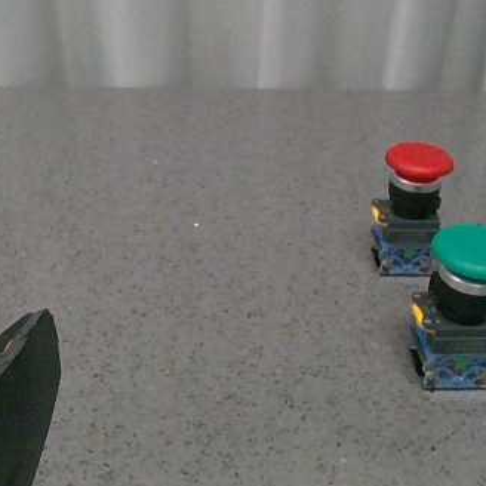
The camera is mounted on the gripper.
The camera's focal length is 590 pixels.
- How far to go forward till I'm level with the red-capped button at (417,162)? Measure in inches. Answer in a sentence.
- The gripper's remaining advance to be level with the red-capped button at (417,162) is 8.8 inches.
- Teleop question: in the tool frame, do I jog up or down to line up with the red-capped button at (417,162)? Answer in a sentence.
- In gripper coordinates, pointing straight at the red-capped button at (417,162) requires the gripper to move down.
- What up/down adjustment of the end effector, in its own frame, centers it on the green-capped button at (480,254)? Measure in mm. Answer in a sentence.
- The up/down move of the end effector in its own frame that lines it up with the green-capped button at (480,254) is 81 millimetres down.
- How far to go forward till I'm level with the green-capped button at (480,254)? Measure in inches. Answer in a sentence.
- The gripper's remaining advance to be level with the green-capped button at (480,254) is 5.3 inches.
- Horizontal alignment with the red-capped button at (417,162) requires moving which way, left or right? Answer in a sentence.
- The lateral correction needed for the red-capped button at (417,162) is to the right.
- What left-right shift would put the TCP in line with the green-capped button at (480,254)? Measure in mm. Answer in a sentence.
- The left/right displacement of the green-capped button at (480,254) relative to the tool tip is 102 millimetres right.
